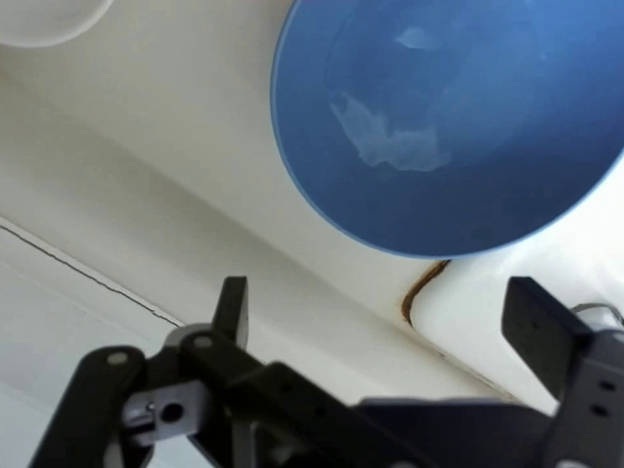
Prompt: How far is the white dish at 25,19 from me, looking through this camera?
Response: Approx. 25.1 cm

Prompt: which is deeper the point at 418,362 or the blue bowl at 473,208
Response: The point at 418,362

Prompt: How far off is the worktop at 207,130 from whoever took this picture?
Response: Approx. 30.3 cm

